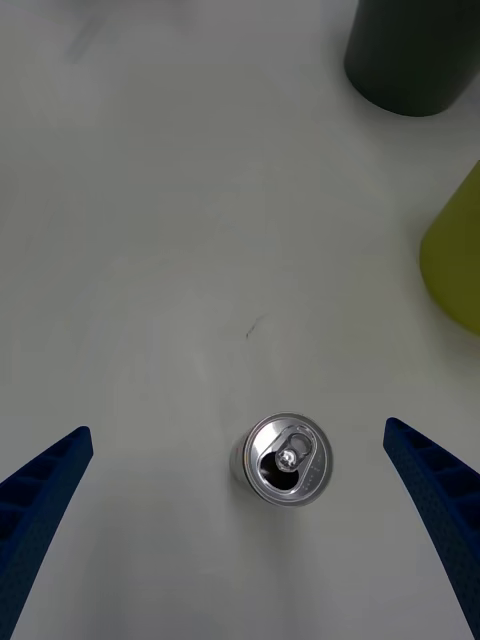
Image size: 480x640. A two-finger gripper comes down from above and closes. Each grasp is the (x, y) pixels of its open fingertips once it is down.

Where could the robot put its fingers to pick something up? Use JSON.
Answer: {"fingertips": [[270, 402], [286, 524]]}

